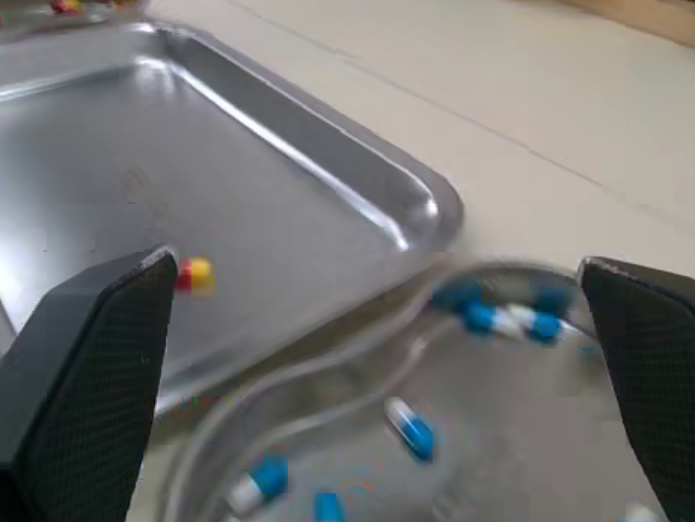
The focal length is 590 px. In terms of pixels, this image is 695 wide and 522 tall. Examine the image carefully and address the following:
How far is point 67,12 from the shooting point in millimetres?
486

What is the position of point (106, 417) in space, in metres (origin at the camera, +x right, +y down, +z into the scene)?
(-0.029, 0.019, 0.070)

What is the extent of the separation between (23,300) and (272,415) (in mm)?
125

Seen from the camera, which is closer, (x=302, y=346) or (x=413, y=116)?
(x=302, y=346)

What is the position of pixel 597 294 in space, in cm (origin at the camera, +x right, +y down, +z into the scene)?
(4.2, 0.6, 9.9)

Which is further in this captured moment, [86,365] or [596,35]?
[596,35]

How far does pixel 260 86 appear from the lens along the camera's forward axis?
0.34m

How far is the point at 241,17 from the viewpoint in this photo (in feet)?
1.70

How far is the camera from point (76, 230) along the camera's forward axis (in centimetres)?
27.7

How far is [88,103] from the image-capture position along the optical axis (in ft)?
1.23

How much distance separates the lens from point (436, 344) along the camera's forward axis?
0.22 m

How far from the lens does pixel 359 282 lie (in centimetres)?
21.3

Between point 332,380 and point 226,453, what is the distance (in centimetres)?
3.9

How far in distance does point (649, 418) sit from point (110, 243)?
0.24 metres

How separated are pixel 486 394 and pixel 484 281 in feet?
0.14

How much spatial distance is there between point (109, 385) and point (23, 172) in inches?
11.35

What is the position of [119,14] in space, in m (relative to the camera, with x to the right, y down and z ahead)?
(-0.173, -0.187, 0.430)

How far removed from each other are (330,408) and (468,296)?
0.07m

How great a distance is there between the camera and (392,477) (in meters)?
0.19

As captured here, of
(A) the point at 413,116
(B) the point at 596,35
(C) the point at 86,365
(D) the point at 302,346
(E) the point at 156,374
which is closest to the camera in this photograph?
(C) the point at 86,365

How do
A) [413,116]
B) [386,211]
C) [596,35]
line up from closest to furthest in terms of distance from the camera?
[386,211] < [413,116] < [596,35]

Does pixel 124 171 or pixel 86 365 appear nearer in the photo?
pixel 86 365

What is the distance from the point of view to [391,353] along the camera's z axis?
0.664 ft
